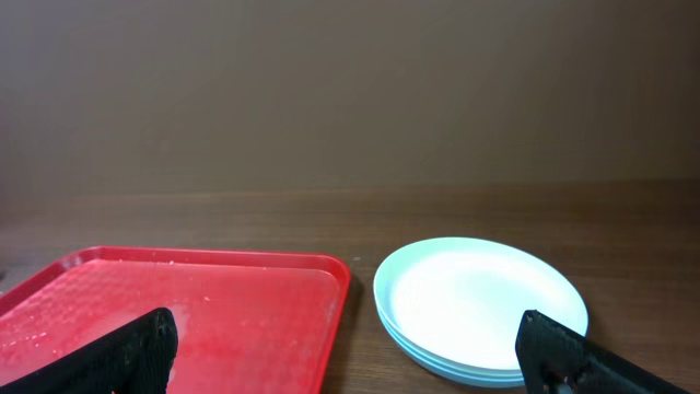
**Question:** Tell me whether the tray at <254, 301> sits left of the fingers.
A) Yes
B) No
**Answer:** A) Yes

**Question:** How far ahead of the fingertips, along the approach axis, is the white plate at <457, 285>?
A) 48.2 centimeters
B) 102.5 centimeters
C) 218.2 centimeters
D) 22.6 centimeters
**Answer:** D) 22.6 centimeters

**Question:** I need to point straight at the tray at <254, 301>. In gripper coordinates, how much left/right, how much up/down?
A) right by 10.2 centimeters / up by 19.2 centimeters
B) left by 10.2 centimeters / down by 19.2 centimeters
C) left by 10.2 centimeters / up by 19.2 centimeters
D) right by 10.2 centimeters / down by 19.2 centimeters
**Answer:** B) left by 10.2 centimeters / down by 19.2 centimeters

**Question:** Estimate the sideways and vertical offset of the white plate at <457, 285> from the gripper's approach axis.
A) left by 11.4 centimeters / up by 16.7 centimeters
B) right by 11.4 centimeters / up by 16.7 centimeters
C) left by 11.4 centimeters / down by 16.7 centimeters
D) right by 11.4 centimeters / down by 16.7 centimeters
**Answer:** D) right by 11.4 centimeters / down by 16.7 centimeters

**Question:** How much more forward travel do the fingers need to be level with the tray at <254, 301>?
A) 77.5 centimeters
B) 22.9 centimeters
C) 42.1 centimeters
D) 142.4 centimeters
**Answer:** B) 22.9 centimeters

